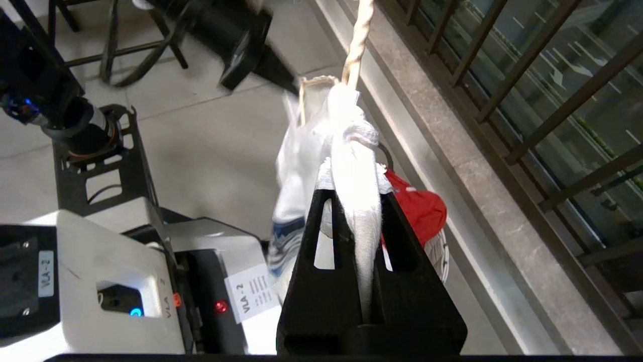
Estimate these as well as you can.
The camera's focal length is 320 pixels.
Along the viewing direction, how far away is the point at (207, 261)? 74.7 cm
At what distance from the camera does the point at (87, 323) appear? 30.4 cm
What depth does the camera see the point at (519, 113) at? 75.7 cm
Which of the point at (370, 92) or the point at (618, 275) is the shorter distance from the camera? the point at (618, 275)
